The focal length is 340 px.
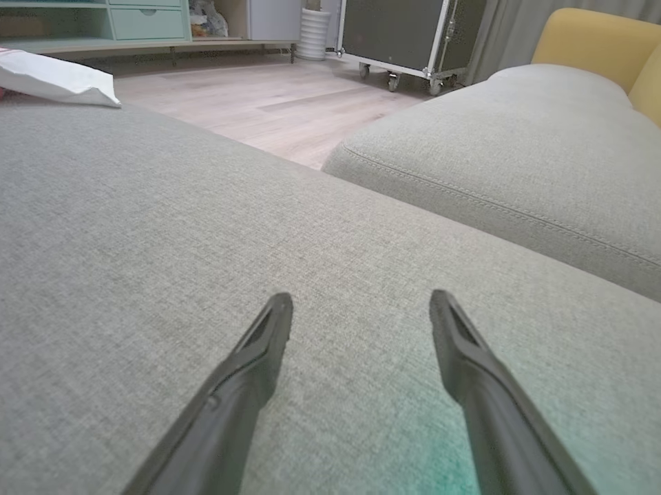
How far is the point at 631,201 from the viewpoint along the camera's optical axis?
13.70 inches

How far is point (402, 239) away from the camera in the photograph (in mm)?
194

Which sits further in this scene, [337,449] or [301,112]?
[301,112]

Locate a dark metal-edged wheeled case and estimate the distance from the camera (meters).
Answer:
[407,34], 2.226 meters

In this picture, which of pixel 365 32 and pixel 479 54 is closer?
pixel 365 32

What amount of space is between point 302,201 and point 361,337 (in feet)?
0.380

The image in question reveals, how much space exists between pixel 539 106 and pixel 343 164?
46.6cm

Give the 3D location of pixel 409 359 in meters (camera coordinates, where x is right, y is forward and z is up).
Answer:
(0.029, 0.119, -0.041)

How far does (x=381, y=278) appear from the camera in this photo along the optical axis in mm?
157

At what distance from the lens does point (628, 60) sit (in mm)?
1816

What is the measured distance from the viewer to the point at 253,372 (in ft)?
0.255

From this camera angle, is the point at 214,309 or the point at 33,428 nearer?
the point at 33,428

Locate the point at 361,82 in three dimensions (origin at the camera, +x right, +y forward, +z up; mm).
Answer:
(228, 2562, 1208)

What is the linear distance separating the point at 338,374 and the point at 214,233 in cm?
9.7

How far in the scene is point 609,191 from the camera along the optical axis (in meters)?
0.360

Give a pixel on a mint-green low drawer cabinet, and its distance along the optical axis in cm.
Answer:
(142, 20), 187.8 cm

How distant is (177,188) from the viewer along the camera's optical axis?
8.16 inches

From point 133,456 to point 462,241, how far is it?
0.630 feet

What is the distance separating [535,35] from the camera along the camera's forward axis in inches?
106.63
